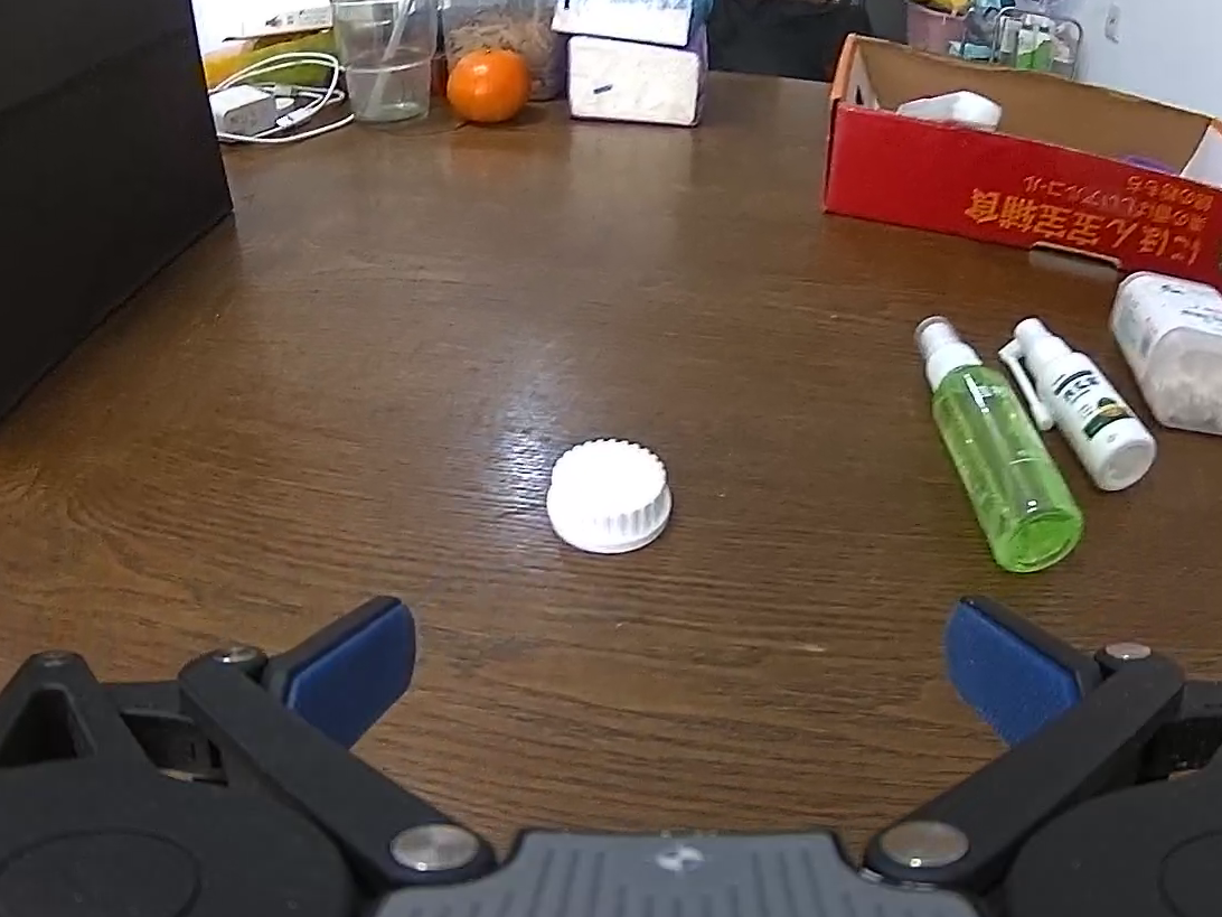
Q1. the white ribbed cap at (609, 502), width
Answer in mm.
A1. 40 millimeters.

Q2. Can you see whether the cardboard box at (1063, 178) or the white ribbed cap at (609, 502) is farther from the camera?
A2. The cardboard box.

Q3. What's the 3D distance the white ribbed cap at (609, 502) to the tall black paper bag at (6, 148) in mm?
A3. 320 millimeters.

